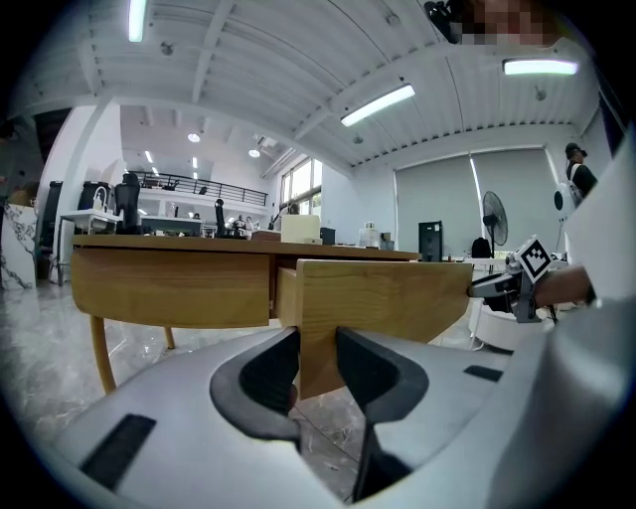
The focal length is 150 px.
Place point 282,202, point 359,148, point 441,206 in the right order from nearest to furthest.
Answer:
point 441,206
point 359,148
point 282,202

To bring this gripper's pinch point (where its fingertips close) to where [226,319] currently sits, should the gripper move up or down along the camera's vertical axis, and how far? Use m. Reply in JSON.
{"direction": "down", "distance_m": 0.047}

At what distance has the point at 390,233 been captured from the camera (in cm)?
316.7

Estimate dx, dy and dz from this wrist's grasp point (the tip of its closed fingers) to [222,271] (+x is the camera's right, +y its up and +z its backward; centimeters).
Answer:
(-14.4, 2.8, -8.6)

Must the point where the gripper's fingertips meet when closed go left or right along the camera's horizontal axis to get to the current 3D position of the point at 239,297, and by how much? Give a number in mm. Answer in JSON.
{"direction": "left", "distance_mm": 123}

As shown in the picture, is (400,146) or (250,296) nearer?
(250,296)

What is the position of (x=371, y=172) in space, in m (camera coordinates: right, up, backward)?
(1.427, 2.132, -3.496)

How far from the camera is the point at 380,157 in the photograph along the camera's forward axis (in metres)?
3.239

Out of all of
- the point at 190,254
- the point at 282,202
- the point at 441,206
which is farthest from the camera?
the point at 282,202

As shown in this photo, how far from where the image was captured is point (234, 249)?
0.611ft

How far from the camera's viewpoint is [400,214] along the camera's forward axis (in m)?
3.140

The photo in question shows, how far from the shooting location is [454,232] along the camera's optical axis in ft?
7.610

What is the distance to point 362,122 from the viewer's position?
222.3cm

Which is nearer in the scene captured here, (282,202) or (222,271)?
(222,271)

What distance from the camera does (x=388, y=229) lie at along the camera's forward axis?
3230 mm

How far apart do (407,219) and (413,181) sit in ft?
2.979

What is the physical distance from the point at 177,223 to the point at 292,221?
1.697m

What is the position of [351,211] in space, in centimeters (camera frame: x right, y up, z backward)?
(96.5, 119.0, -399.0)

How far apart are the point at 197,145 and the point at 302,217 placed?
309.01 inches

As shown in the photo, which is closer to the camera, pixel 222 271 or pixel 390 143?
pixel 222 271

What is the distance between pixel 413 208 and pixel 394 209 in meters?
0.450

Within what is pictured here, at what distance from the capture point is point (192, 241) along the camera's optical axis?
6.43 inches

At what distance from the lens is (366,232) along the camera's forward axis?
44.9cm

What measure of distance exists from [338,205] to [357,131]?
6.953ft

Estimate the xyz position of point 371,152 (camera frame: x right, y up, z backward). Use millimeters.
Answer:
(1329, 2467, -3111)

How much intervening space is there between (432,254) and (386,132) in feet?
8.316

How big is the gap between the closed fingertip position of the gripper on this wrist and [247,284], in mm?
150
